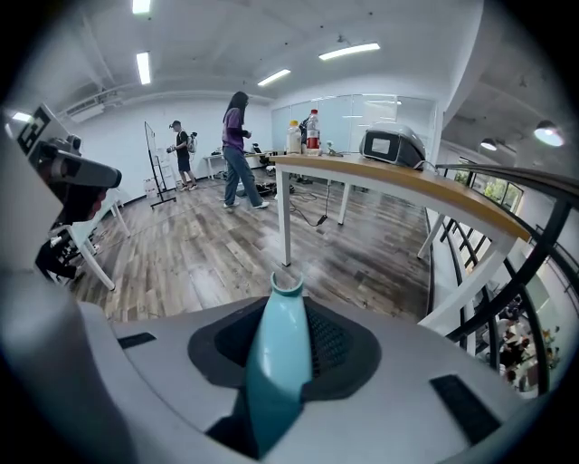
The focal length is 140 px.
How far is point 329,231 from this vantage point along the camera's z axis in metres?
1.464

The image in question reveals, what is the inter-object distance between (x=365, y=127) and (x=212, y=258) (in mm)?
4176

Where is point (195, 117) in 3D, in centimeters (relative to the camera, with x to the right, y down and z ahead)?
(-296.8, -359.5, 309.1)

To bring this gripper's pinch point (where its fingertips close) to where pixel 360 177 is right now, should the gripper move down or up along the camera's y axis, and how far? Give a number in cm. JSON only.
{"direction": "up", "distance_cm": 22.5}

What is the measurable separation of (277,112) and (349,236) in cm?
557.4

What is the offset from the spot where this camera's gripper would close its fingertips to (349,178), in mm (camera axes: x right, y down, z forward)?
(214, -230, 324)

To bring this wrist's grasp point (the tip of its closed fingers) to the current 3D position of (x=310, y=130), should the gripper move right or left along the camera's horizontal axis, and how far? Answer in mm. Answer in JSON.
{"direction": "right", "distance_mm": 110}

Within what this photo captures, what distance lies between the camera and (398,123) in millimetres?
520

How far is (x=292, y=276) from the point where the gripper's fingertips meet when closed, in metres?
0.904

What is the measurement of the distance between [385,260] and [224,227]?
171.7 cm

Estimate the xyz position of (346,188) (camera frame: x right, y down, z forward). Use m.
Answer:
(0.596, -0.437, 1.345)

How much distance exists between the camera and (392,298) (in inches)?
29.86

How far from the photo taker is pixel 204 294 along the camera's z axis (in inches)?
31.63

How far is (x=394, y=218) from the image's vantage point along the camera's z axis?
1742 mm

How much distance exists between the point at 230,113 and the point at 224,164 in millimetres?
3709

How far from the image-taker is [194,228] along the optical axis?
4.990 ft

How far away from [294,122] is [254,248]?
3.334ft

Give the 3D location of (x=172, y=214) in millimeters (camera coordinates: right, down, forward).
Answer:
(-2004, -278, 1919)

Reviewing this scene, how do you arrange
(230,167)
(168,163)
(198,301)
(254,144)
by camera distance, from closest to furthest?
(198,301) < (230,167) < (168,163) < (254,144)

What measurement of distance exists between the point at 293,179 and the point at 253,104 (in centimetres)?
370.1

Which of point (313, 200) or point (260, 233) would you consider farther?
point (313, 200)

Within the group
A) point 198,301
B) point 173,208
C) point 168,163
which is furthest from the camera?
point 168,163

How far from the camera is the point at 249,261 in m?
1.091

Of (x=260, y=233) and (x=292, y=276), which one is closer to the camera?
(x=292, y=276)

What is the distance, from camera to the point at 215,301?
0.772m

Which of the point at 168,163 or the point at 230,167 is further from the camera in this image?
the point at 168,163

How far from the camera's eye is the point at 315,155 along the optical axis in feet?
2.077
